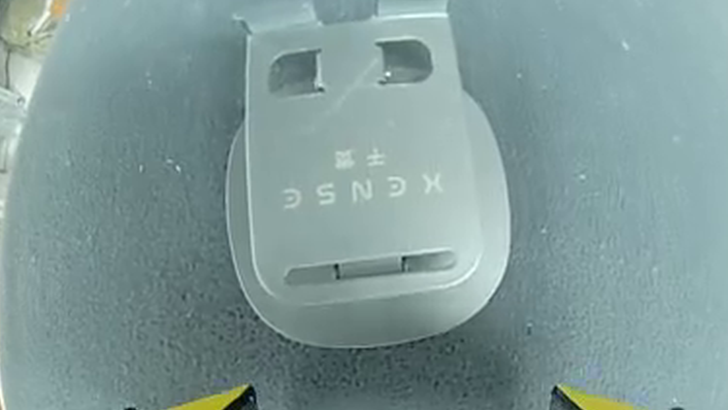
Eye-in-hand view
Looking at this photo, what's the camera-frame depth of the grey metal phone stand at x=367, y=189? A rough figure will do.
Roughly 0.10 metres from the viewpoint.
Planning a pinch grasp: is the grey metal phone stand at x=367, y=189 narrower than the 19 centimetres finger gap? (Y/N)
Y
